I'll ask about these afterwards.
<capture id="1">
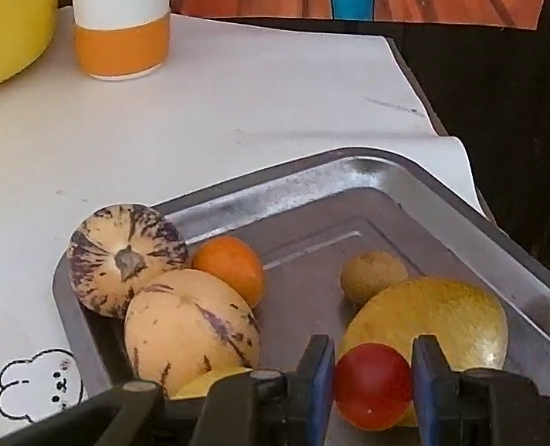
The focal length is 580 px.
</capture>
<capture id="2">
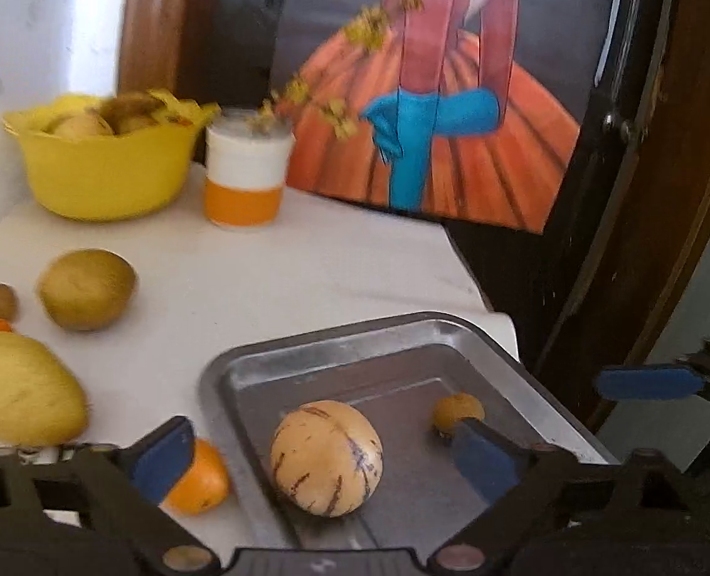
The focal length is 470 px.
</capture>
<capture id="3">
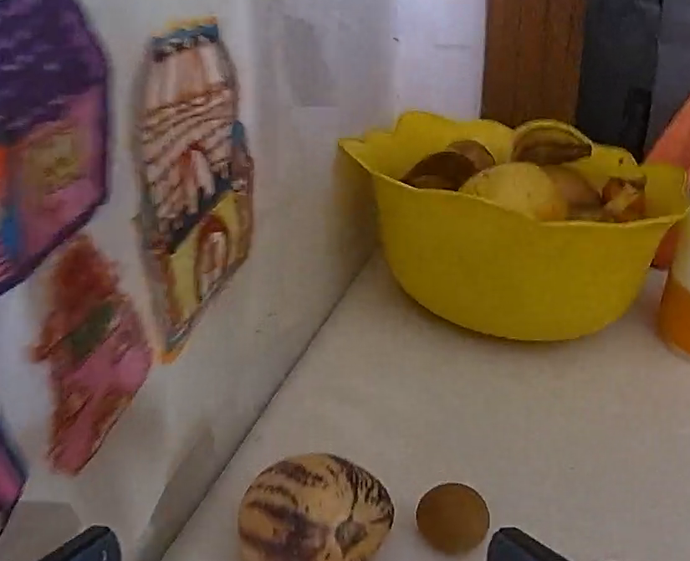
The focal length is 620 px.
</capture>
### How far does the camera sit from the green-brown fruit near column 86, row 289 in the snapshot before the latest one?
246mm

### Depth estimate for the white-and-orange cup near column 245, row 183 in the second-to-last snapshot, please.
411mm

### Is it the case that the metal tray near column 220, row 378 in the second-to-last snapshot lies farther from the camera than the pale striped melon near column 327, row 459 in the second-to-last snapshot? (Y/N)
Y

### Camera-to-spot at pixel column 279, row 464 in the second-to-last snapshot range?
190mm

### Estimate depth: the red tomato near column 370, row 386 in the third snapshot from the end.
136mm

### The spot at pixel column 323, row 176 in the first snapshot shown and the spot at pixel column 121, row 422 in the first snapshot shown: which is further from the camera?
the spot at pixel column 323, row 176 in the first snapshot shown

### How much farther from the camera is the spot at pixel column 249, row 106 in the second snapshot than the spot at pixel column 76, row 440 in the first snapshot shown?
631mm

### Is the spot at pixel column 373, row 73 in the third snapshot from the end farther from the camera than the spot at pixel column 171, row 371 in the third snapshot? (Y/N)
Y

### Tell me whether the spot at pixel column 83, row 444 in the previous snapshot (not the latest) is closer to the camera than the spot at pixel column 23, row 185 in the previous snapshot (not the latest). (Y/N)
Y

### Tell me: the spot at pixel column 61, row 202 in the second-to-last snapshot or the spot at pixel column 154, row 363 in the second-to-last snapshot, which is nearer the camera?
the spot at pixel column 154, row 363 in the second-to-last snapshot

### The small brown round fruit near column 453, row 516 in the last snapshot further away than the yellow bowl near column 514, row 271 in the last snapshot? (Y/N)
N

